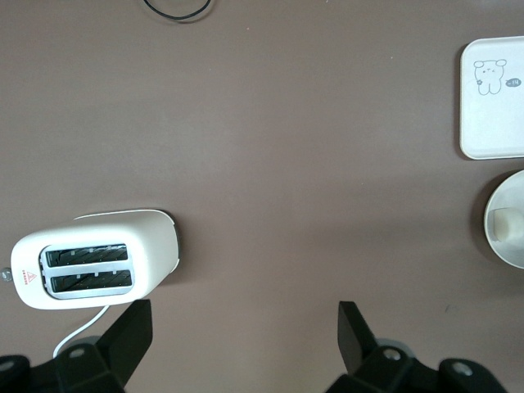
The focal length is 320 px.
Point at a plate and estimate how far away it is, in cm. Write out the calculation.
Pixel: (492, 61)
Edge pixels: (492, 38), (492, 158)
Size in pixels = 158 - 38 = 120 px
True size ≈ 22.2 cm
Depth = focal length × true size / size in pixels = 320 × 22.2 / 120 = 59.2 cm
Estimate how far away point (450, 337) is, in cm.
65.5
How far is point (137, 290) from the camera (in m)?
0.498
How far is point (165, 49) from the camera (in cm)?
60.4
